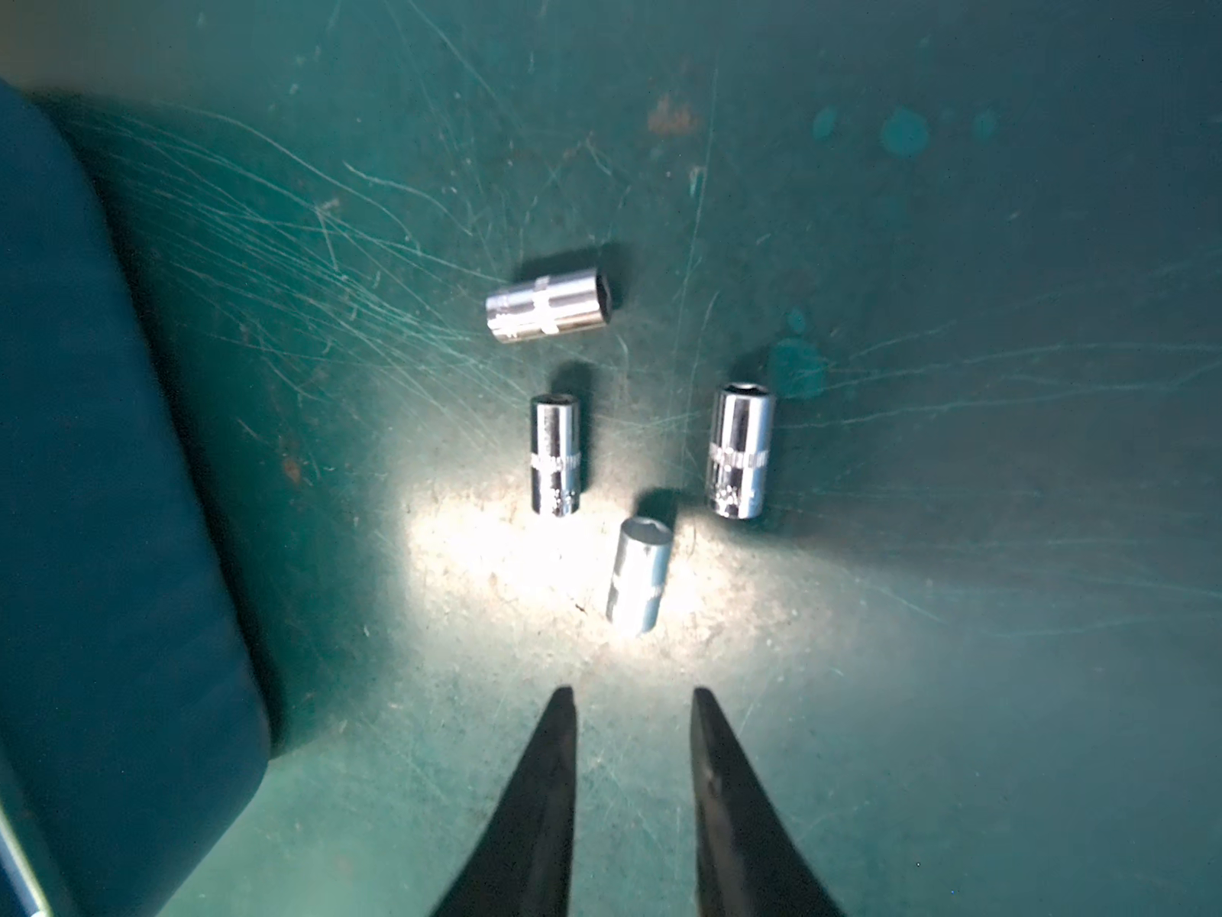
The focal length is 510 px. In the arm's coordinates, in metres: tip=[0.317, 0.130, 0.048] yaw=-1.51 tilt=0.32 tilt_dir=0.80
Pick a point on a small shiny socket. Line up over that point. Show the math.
Small shiny socket: at (644, 549)
Going straight down, the gripper lands at: (648, 638)
Offset right in the image ≈ -0.002 m
Offset up in the image ≈ 0.022 m
Image right, in the arm's axes = (cos(yaw), sin(yaw)) = (cos(-1.51), sin(-1.51)) = (0.061, -0.998)
Image up, in the arm's axes = (-sin(yaw), cos(yaw)) = (0.998, 0.061)
Move = offset right × image right + offset up × image up = -0.002 × (0.061, -0.998) + 0.022 × (0.998, 0.061) = (0.022, 0.003) m
New position = tip + move = (0.317, 0.130) + (0.022, 0.003) = (0.339, 0.133) m
Length of the move = √(0.022² + 0.003²) = 0.022 m
Lined up before the move (within 0.02 m)? 0.022 ≥ 0.02, so no
